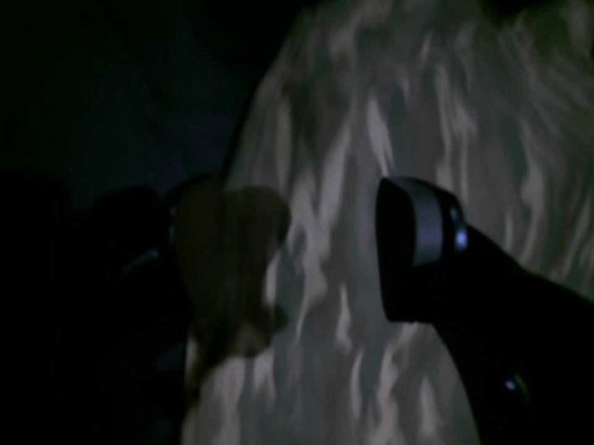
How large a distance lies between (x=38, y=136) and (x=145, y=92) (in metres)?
0.051

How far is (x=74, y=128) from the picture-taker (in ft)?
0.521

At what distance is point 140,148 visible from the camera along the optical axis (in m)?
0.167

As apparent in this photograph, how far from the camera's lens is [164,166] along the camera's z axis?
0.561 feet

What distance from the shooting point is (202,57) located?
17.6 centimetres

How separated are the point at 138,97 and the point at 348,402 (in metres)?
0.187

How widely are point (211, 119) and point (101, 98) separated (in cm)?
5.1

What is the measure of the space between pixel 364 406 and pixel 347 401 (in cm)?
1.0

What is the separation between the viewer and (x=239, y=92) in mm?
182

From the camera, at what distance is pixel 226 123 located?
0.178m

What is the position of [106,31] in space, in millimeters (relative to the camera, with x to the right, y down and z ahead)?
(-92, -92, 165)

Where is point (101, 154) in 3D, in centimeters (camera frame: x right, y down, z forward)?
(-9.2, -3.2, 16.2)

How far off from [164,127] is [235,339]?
11.0 cm

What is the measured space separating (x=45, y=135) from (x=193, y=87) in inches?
2.77

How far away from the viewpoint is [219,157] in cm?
17.4

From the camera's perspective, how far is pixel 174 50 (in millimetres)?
171

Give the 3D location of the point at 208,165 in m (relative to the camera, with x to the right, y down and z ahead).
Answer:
(-0.045, -0.029, 0.174)

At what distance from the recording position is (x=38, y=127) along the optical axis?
155 millimetres
